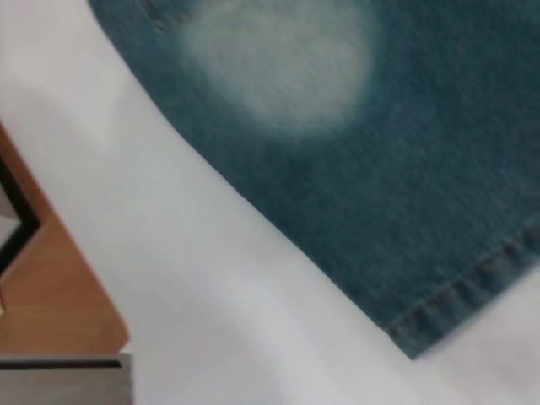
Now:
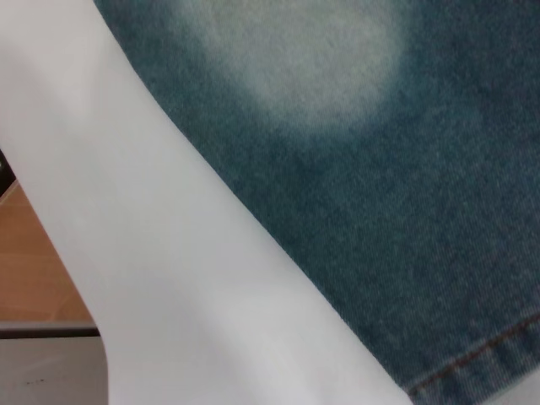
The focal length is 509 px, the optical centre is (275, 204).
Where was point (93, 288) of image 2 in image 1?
[119, 286]
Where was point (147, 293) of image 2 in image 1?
[166, 284]
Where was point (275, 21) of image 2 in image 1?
[266, 51]
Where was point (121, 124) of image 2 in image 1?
[140, 146]
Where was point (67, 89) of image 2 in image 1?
[94, 122]
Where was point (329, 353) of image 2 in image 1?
[323, 316]
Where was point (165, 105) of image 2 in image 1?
[178, 126]
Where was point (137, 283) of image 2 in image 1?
[157, 277]
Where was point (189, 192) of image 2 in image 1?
[200, 196]
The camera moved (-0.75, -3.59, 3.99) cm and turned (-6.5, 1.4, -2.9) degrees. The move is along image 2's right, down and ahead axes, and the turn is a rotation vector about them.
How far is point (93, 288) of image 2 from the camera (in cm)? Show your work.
Same point in image 1: (119, 286)
Lens distortion: small
Corrected for the turn = (119, 286) rotated by (6.5, -1.4, 2.9) degrees = (105, 220)
Shift in y = 220 - 288 = -68 px
Pixels from centre = 220 - 204 = 16 px
Depth = (focal length × move down - pixels from centre × move ahead) / shift = (509 × (-3.59) - 16 × 3.99) / (-68) = (-1827.31 - 63.84) / (-68) = -1891.15 / (-68) = 27.8 cm
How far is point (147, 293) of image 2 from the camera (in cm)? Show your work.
Same point in image 1: (166, 284)
Lens distortion: small
Corrected for the turn = (166, 284) rotated by (6.5, -1.4, 2.9) degrees = (152, 220)
Shift in y = 220 - 293 = -73 px
Pixels from centre = 220 - 204 = 16 px
Depth = (focal length × move down - pixels from centre × move ahead) / shift = (509 × (-3.59) - 16 × 3.99) / (-73) = (-1827.31 - 63.84) / (-73) = -1891.15 / (-73) = 25.9 cm
